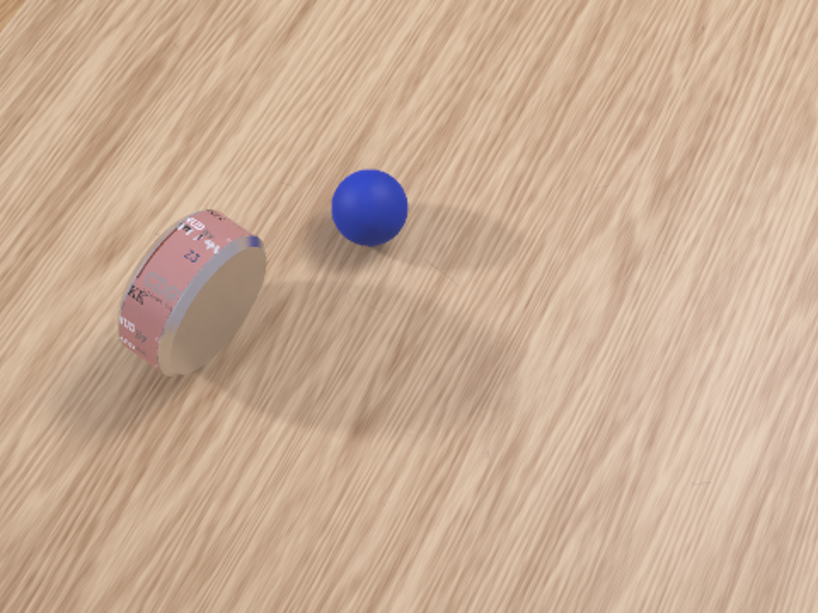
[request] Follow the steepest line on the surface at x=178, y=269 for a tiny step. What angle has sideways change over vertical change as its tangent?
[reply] About 77°
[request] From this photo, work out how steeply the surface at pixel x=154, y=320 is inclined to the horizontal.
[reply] About 51°
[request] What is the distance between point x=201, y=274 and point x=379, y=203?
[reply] About 4.7 inches
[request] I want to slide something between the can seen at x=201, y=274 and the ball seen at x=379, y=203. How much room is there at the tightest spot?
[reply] About 1.9 inches
